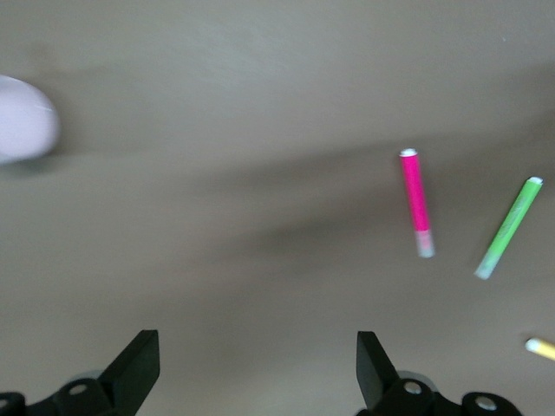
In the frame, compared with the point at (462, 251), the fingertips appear lower.
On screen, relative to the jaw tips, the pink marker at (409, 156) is higher.
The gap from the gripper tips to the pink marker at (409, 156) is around 28 centimetres.
